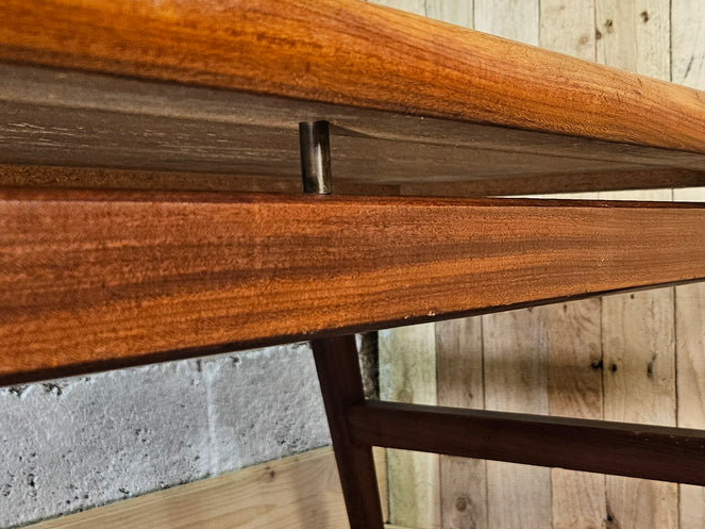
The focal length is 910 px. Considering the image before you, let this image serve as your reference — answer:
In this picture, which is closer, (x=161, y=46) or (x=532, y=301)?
(x=161, y=46)

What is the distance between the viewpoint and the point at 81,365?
0.30 meters

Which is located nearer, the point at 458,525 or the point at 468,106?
the point at 468,106

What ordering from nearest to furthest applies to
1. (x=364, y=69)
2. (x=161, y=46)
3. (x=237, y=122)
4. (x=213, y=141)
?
(x=161, y=46)
(x=364, y=69)
(x=237, y=122)
(x=213, y=141)

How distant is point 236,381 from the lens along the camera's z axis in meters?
1.55

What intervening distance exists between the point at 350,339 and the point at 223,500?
36 centimetres

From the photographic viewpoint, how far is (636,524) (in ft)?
4.57

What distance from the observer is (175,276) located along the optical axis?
1.03 ft

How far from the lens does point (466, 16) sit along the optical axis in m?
1.60

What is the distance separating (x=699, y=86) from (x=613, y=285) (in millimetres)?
905

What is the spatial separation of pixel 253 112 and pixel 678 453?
0.73 m

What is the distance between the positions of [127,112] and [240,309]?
0.36 feet

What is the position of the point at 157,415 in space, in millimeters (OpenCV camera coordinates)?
(-290, 231, 1446)

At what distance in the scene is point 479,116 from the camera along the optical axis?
39cm

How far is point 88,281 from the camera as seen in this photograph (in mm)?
297

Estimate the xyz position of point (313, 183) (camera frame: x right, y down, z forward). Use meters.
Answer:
(-0.02, -0.04, 0.42)

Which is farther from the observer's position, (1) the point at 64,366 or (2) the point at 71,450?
(2) the point at 71,450

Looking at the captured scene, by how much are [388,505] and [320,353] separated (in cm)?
56

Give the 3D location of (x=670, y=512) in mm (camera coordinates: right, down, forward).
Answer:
(496, 389, 1354)

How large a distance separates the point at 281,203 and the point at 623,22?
3.87 ft

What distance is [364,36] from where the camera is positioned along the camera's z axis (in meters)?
0.34

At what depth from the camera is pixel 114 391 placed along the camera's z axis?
1.40 metres

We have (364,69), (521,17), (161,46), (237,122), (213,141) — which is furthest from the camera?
(521,17)
